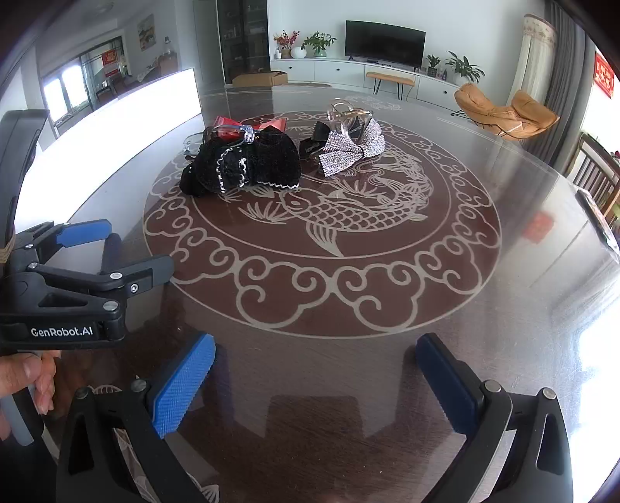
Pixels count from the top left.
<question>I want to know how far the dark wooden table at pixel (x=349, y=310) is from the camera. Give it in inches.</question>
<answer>Approximately 5.3 in.</answer>
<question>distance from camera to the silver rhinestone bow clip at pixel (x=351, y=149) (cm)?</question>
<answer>That's 20.5 cm.</answer>
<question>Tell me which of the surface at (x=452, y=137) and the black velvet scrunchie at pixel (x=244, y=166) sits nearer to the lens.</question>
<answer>The black velvet scrunchie at pixel (x=244, y=166) is in front.</answer>
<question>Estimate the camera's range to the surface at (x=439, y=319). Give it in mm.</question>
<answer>Looks like 129 mm.</answer>
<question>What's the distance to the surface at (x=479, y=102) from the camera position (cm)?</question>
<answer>I'd say 128.6 cm.</answer>
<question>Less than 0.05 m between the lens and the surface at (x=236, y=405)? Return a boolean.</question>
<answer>false</answer>
